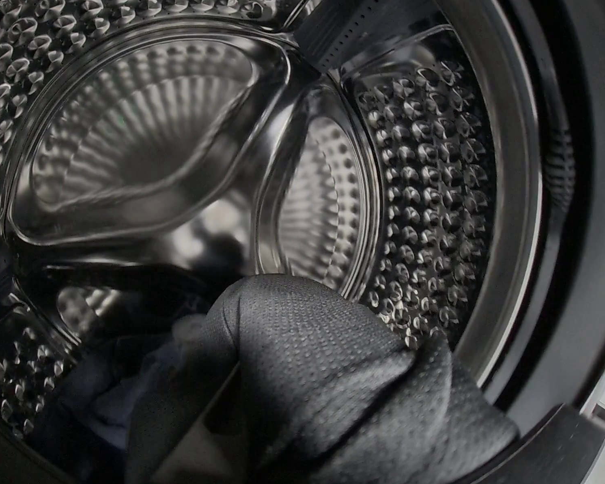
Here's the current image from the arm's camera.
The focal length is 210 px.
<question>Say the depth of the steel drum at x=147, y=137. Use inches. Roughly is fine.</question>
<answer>6 in</answer>
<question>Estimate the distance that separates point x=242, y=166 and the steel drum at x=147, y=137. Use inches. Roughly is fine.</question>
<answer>4 in</answer>
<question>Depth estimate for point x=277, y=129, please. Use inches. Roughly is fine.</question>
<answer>8 in</answer>
